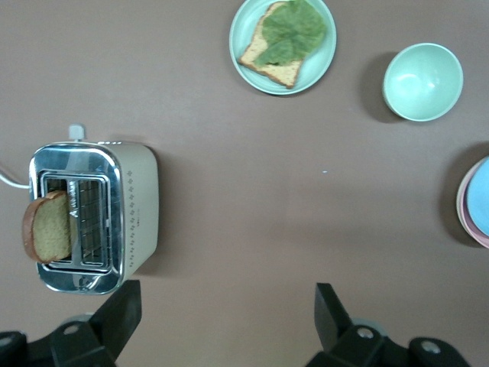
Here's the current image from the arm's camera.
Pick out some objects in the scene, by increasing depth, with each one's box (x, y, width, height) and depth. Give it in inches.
bread slice: [22, 191, 49, 73]; 17.6 in
silver toaster: [29, 138, 130, 156]; 18.1 in
green lettuce leaf: [254, 0, 72, 67]; 21.6 in
mint green bowl: [383, 43, 80, 79]; 22.1 in
mint green plate: [229, 0, 108, 95]; 22.4 in
bread slice: [238, 1, 65, 88]; 22.4 in
pink bowl: [456, 158, 33, 90]; 22.6 in

